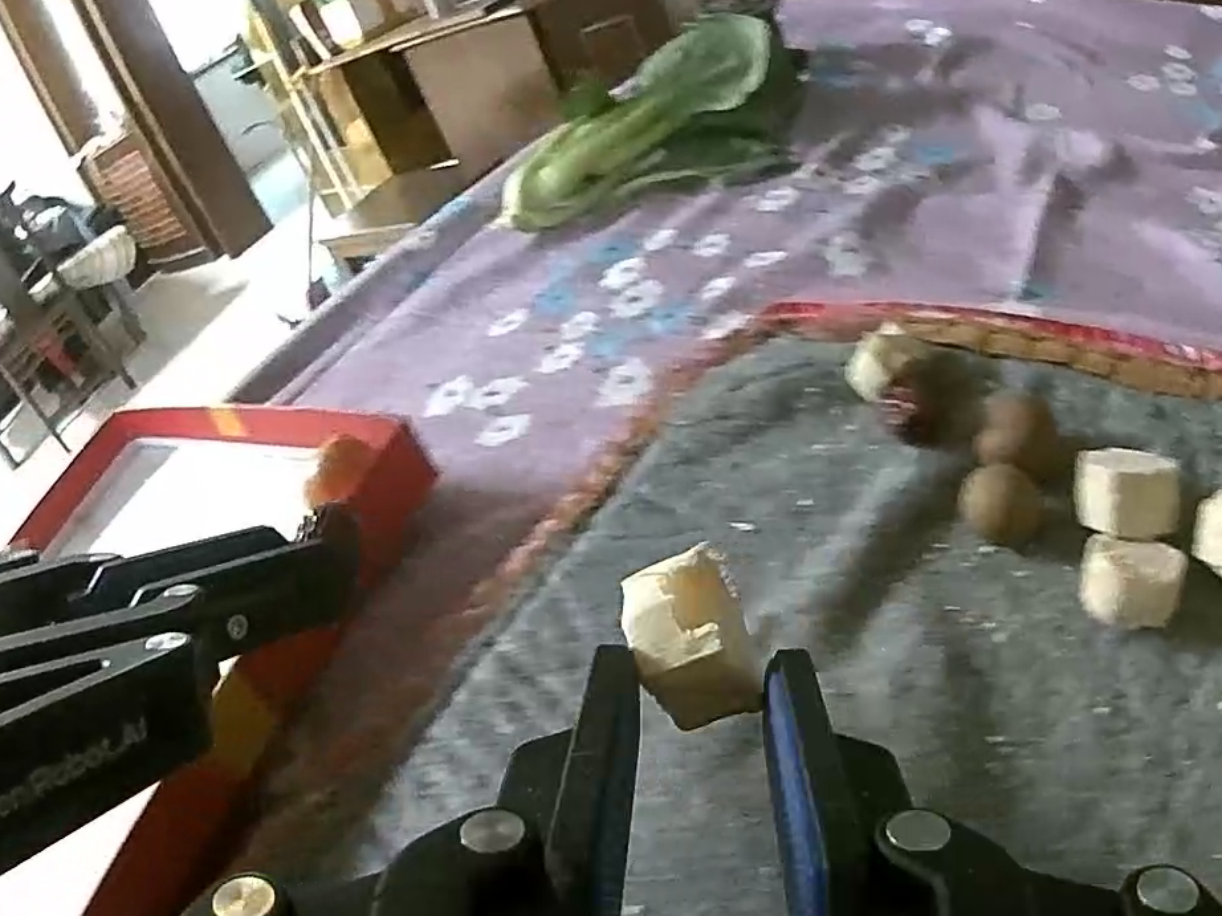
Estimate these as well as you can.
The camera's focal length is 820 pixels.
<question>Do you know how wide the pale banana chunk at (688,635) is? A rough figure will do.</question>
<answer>Probably around 17 millimeters.</answer>
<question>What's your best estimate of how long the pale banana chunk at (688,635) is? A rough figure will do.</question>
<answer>around 27 millimeters</answer>
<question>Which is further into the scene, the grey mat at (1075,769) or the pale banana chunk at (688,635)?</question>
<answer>The grey mat lies farther out.</answer>
